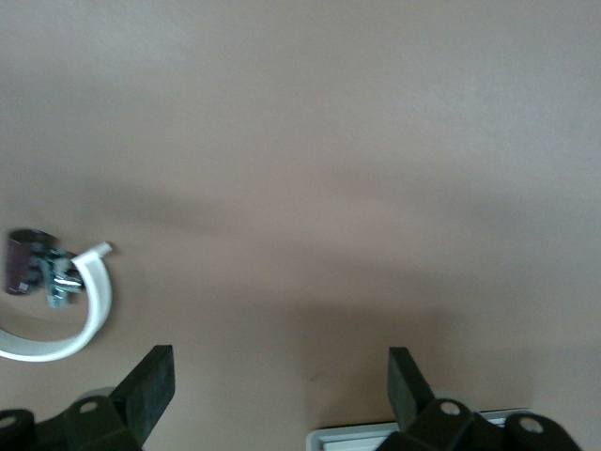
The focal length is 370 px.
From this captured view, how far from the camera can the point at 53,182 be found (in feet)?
1.118

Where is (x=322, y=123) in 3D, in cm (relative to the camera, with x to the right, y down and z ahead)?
(1.7, -9.6, 32.9)

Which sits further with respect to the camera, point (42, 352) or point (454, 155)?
point (42, 352)

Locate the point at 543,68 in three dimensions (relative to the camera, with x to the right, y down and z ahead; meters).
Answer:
(0.211, -0.142, 0.318)

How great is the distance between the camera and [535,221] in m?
0.367

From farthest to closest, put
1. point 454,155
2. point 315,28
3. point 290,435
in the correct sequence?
point 290,435
point 454,155
point 315,28

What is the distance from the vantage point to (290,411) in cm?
44.2

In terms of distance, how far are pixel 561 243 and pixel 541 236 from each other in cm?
2.5

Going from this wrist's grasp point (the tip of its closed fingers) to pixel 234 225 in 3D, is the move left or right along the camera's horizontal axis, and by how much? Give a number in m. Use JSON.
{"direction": "left", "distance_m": 0.058}

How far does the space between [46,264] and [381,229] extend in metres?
0.331

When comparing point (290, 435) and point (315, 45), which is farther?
point (290, 435)

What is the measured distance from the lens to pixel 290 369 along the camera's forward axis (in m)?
0.421

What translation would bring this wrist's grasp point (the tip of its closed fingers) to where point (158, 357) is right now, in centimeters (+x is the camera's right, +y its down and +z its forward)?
(-4.5, -1.4, -2.7)

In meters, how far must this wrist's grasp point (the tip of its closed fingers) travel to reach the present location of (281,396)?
0.303

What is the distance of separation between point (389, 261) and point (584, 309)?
0.235 m

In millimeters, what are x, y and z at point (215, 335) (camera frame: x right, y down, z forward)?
(-97, 118, 402)

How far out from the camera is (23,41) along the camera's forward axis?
301mm

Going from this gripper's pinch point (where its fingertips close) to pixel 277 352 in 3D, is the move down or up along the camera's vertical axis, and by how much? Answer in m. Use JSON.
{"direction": "down", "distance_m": 0.078}

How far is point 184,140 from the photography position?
1.086ft

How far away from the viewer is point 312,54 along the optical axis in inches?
12.19

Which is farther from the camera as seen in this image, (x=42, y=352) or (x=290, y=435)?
(x=290, y=435)

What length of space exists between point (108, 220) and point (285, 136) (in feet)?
0.630

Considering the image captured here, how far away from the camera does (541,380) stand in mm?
436

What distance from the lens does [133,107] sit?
0.320 meters

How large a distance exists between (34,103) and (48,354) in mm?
254

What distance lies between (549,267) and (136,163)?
433 millimetres

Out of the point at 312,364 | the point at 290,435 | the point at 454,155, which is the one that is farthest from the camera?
the point at 290,435
